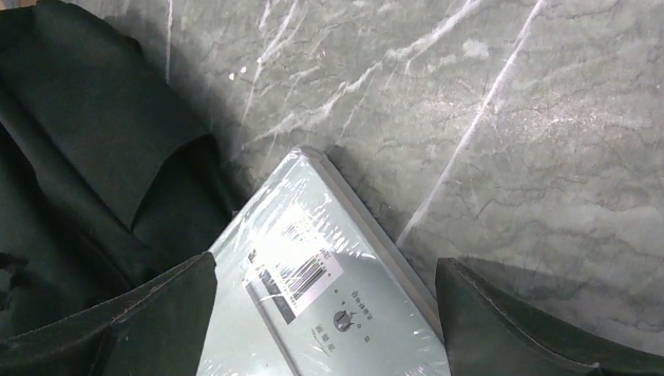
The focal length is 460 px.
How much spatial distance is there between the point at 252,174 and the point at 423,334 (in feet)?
0.395

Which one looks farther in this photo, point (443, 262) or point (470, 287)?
point (443, 262)

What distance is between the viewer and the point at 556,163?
0.124m

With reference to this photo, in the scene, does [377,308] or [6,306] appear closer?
[377,308]

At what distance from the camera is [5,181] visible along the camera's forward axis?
0.810 ft

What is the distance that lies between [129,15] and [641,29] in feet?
0.988

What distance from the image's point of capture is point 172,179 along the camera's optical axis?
0.213m

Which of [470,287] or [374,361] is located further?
[374,361]

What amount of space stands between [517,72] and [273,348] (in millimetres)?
126

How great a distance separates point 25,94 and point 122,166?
0.090 metres

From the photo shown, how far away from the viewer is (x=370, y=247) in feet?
0.499

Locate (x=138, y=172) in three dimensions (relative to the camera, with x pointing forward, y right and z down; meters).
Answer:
(0.211, -0.088, -0.007)

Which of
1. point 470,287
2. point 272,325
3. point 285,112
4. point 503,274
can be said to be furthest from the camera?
point 285,112

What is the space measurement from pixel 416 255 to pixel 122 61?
0.182 metres

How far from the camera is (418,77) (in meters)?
0.154

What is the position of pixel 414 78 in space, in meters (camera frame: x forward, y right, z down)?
(0.155, 0.028, -0.036)

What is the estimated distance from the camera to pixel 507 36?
0.432ft

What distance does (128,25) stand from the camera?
315 mm

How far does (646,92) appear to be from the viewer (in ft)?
0.355

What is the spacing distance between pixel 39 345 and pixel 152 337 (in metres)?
0.028

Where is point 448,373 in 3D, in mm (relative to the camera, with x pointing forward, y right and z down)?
(135, 35, 56)

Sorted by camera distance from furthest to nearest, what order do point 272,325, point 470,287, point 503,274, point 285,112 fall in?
point 285,112, point 272,325, point 503,274, point 470,287

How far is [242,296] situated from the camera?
0.181 meters
